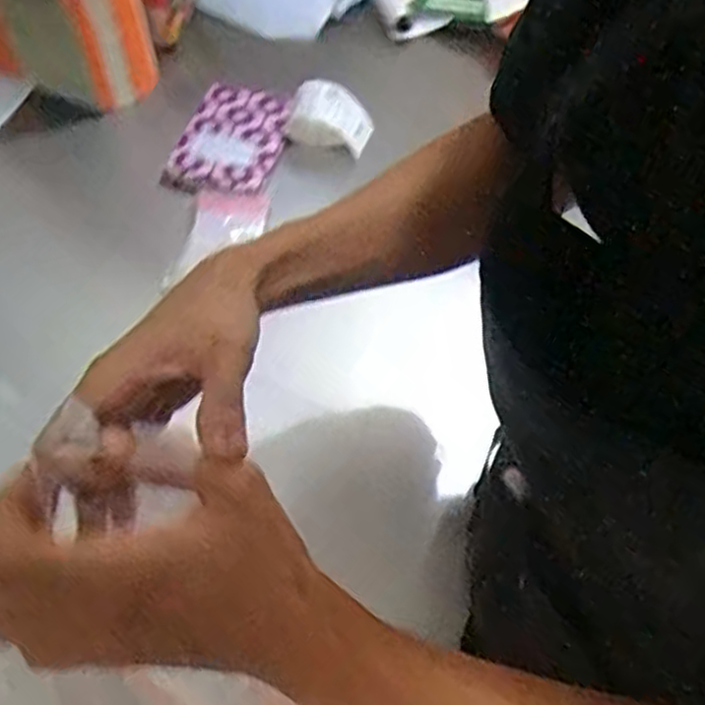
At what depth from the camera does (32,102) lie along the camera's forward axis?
870 millimetres

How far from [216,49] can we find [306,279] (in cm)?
76.5

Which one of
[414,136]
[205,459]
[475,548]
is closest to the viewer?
[205,459]

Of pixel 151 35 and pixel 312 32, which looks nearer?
pixel 151 35

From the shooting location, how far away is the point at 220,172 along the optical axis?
82.4cm

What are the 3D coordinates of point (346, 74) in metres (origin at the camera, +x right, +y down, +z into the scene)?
(-0.009, -0.400, 1.083)

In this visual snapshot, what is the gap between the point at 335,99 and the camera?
89.0 cm

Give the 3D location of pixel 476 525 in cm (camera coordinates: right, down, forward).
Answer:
(9.2, 12.8, 55.9)

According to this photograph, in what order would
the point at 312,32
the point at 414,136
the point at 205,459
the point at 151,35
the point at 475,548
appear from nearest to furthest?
the point at 205,459 < the point at 475,548 < the point at 151,35 < the point at 312,32 < the point at 414,136

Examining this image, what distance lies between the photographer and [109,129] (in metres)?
0.89

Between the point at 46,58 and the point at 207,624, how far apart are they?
77.0 centimetres

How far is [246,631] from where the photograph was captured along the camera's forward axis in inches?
12.13

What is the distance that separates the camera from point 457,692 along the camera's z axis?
32.4 centimetres

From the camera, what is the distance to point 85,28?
812 mm

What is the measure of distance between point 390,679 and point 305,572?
5.9 cm

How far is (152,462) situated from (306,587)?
0.09m

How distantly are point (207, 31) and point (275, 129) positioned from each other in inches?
10.70

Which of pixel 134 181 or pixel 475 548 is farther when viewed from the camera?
pixel 134 181

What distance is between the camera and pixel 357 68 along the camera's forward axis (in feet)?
3.60

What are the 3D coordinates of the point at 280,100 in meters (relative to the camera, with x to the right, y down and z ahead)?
(-0.088, -0.306, 0.915)

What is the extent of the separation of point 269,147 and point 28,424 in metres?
0.41

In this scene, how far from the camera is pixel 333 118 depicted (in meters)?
0.89

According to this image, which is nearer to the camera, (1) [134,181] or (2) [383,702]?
(2) [383,702]
